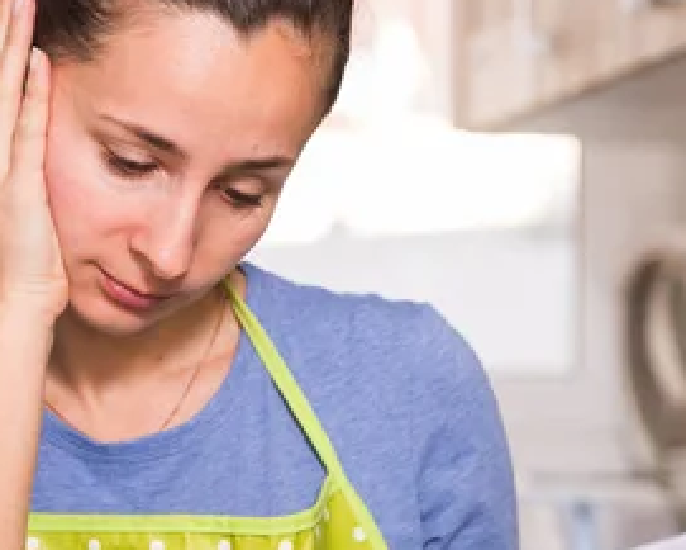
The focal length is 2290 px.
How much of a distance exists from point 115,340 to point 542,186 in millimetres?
2103

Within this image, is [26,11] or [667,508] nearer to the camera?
[26,11]

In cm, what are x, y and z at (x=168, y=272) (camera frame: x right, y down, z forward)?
(-10, 0, 131)

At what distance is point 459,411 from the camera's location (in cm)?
154

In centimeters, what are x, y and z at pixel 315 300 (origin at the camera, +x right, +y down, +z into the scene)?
(-2, 2, 159)

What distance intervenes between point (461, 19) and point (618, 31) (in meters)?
0.55

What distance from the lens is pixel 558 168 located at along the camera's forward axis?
3565mm

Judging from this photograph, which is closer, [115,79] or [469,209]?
[115,79]

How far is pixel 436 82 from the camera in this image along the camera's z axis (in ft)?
11.7

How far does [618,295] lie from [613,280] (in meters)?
0.05

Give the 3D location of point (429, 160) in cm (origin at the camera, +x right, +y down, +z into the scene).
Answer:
(13, -17, 350)

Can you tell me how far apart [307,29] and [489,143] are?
2.16 m

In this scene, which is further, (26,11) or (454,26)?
(454,26)

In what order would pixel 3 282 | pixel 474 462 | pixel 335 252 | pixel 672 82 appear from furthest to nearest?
1. pixel 335 252
2. pixel 672 82
3. pixel 474 462
4. pixel 3 282

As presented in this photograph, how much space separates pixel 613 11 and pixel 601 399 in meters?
0.94

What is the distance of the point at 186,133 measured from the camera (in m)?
1.30

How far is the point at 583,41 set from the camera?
2860 millimetres

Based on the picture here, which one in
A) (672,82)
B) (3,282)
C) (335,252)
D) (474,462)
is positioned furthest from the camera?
(335,252)

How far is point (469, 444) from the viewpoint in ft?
5.02

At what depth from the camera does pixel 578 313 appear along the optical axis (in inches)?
140

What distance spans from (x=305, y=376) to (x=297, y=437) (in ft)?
0.16

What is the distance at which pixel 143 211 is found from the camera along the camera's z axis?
1319mm

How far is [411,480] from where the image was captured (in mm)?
1501
